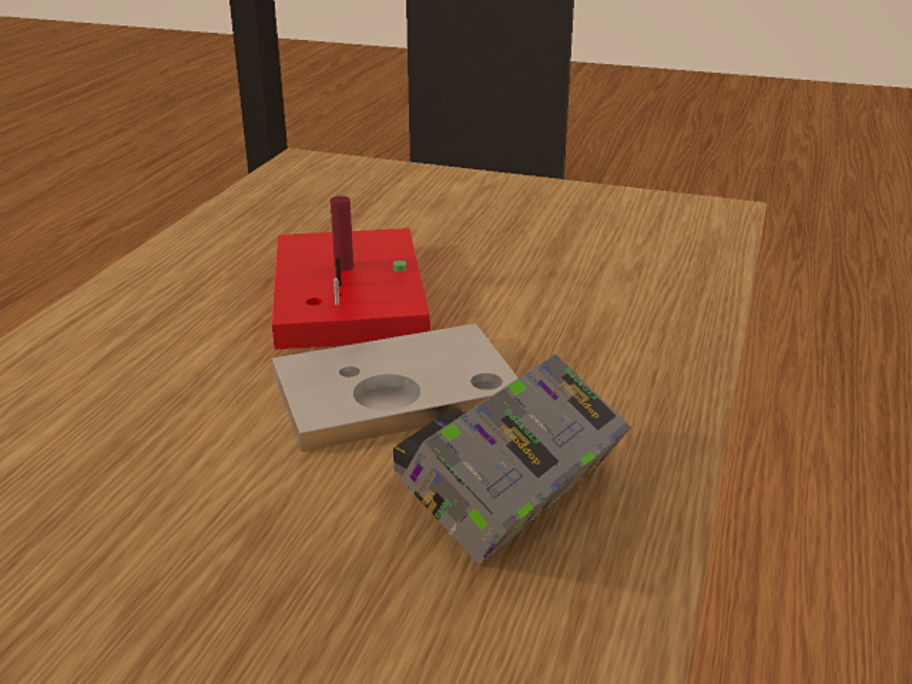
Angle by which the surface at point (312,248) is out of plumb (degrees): 90
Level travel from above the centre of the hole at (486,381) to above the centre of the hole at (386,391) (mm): 81
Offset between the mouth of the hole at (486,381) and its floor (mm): 8
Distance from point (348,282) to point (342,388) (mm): 174
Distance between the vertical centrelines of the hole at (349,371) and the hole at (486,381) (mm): 112
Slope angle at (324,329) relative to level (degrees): 90
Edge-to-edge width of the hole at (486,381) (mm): 26
